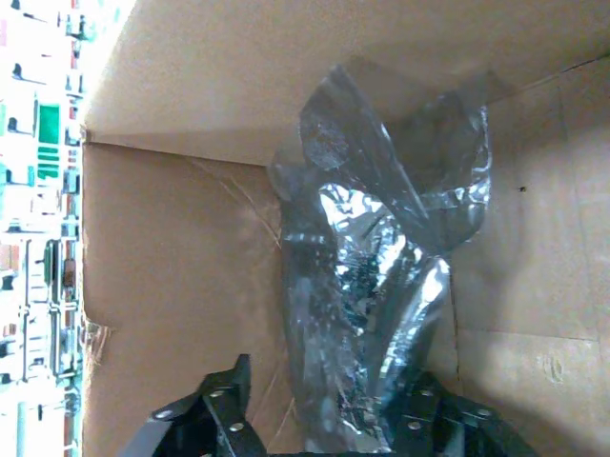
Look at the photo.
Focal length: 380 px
For this image, determine the depth of the spot at pixel (440, 376).
(A) 909 mm
(B) 428 mm
(C) 1927 mm
(D) 202 mm
=> D
Compute the depth of the spot at pixel (126, 334) in camera coordinates.
(A) 534 mm
(B) 203 mm
(C) 329 mm
=> B
What's the distance from my viewpoint to the spot at pixel (226, 312)?
(A) 242 mm
(B) 62 mm
(C) 123 mm
=> A
Guess how far the spot at pixel (158, 117) is from the lens.
(A) 356 mm
(B) 96 mm
(C) 185 mm
=> C
Depth of the spot at pixel (21, 73) from the viewer?
(A) 5553 mm
(B) 2750 mm
(C) 11215 mm
=> A
Please determine how far apart the spot at pixel (158, 117) and the spot at pixel (44, 204) are.
(A) 3216 mm
(B) 6702 mm
(C) 741 mm
(D) 1543 mm
=> B
